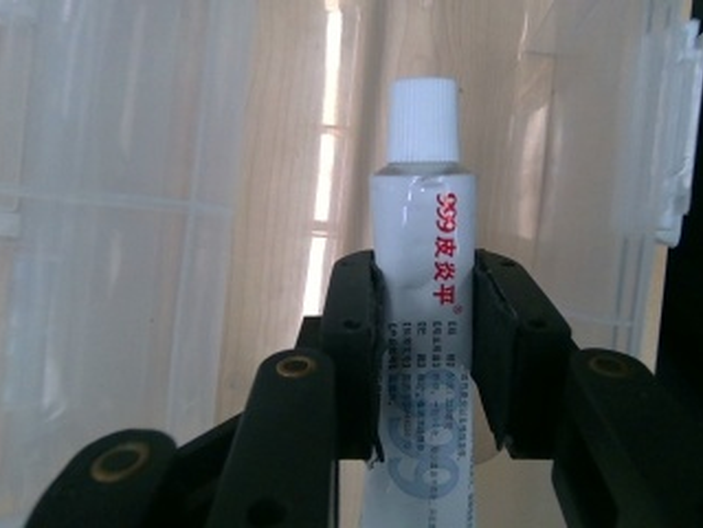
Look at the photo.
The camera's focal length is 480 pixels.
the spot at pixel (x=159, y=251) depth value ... 26 cm.
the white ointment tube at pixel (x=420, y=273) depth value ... 10 cm.
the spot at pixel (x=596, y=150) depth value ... 24 cm.
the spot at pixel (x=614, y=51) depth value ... 23 cm.
